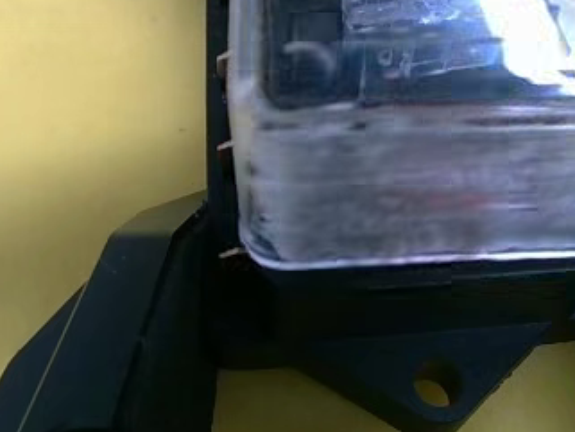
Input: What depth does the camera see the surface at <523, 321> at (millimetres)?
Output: 81 mm
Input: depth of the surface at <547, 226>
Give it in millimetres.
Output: 70 mm
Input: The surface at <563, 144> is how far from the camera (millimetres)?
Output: 61 mm
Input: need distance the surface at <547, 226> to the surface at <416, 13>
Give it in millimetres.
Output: 25 mm
